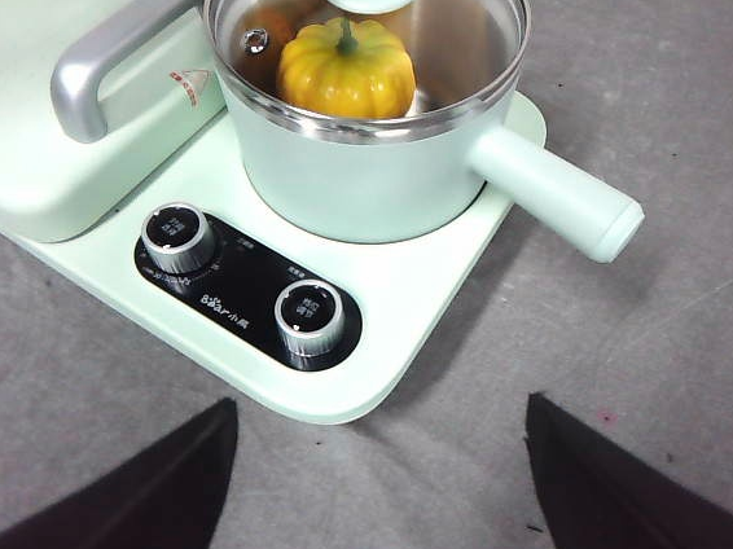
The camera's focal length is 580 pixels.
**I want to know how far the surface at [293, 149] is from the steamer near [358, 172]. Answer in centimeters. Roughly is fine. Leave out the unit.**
3

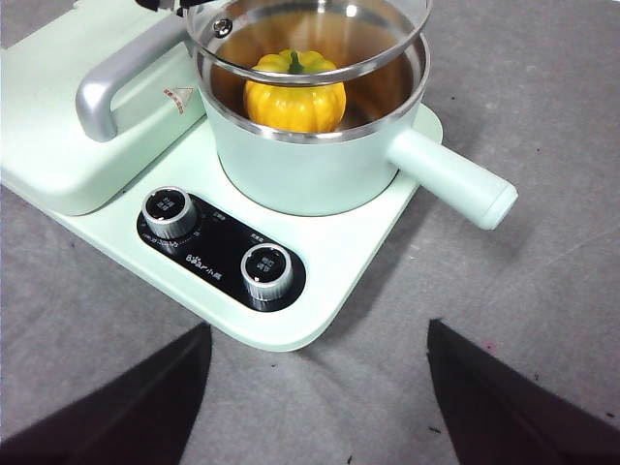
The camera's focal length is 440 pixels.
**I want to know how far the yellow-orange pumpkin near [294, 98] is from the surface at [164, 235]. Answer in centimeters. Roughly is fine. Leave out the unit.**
14

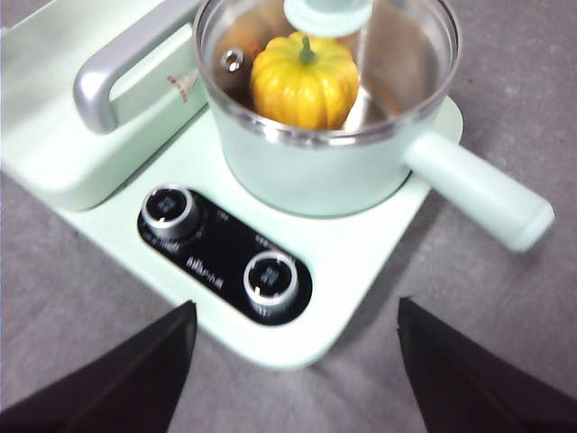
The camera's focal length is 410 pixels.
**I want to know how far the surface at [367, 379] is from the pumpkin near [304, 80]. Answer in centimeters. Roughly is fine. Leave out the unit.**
21

